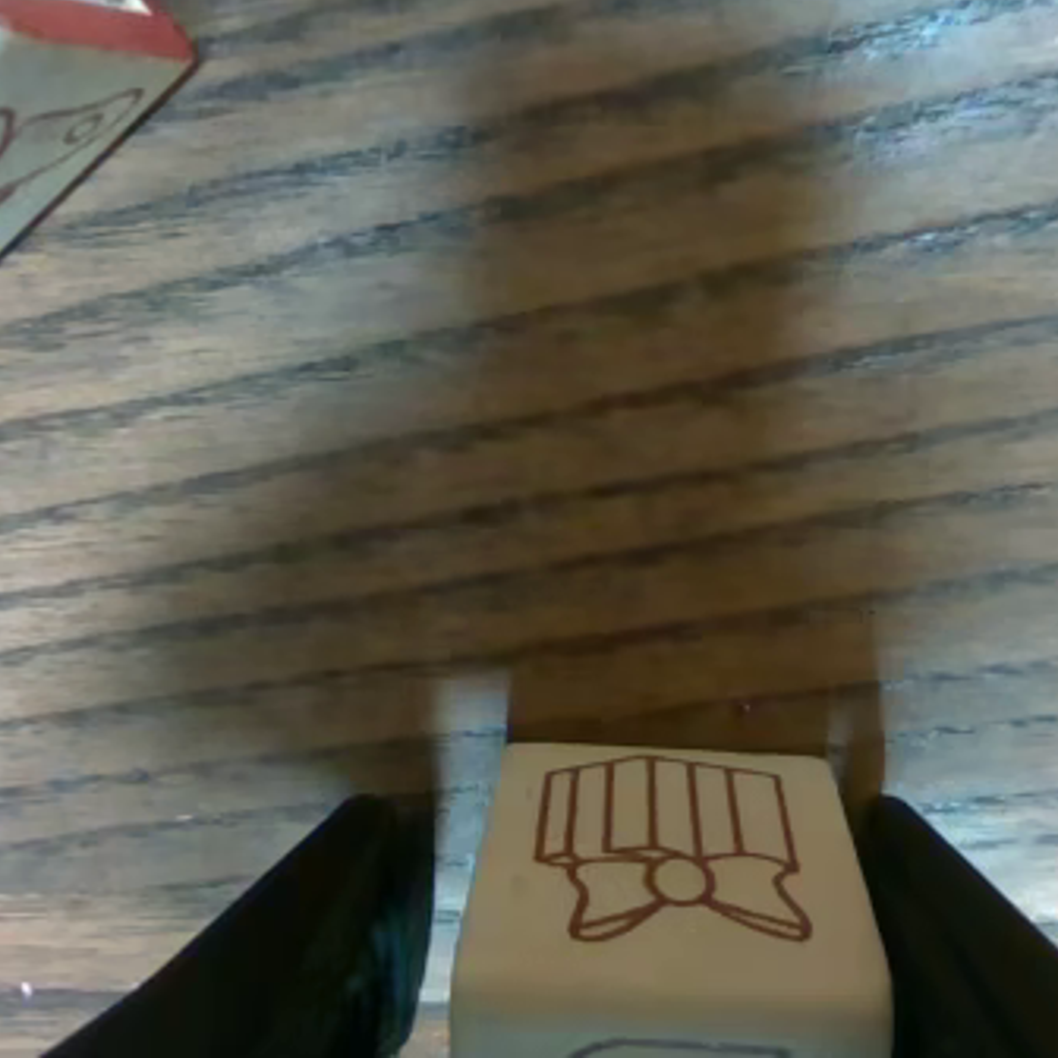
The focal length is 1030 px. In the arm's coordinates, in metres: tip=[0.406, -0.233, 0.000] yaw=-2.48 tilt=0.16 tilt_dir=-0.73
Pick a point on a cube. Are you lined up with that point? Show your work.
Cube: pixel (669, 927)
Going straight down, the gripper lands at: (595, 829)
Gap right in the image ≈ 0.006 m
Gap up in the image ≈ 0.009 m, after correcting for the viewing angle (in raw pixels, the point is below the landing spot)
Image right, in the arm's axes = (cos(yaw), sin(yaw)) = (cos(-2.48), sin(-2.48)) = (-0.789, -0.614)
Image up, in the arm's axes = (-sin(yaw), cos(yaw)) = (0.614, -0.789)
Move = gap right · image right + gap up · image up = 0.006 · (-0.789, -0.614) + 0.009 · (0.614, -0.789) = (0.001, -0.011) m
Goal = tip + move = (0.406, -0.233) + (0.001, -0.011) = (0.407, -0.244) m
Distance to move = √(0.001² + (-0.011)²) = 0.011 m
Lined up (within 0.02 m)? 0.011 < 0.02, so yes
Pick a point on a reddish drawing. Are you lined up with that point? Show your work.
Reddish drawing: pixel (659, 826)
Going straight down, the gripper lands at: (595, 829)
Gap right in the image ≈ 0.006 m
Gap up in the image ≈ 0.009 m
Image right, in the arm's axes = (cos(yaw), sin(yaw)) = (cos(-2.48), sin(-2.48)) = (-0.789, -0.614)
Image up, in the arm's axes = (-sin(yaw), cos(yaw)) = (0.614, -0.789)
Move = gap right · image right + gap up · image up = 0.006 · (-0.789, -0.614) + 0.009 · (0.614, -0.789) = (0.001, -0.011) m
Goal = tip + move = (0.406, -0.233) + (0.001, -0.011) = (0.407, -0.244) m
Distance to move = √(0.001² + (-0.011)²) = 0.011 m
Lined up (within 0.02 m)? 0.011 < 0.02, so yes
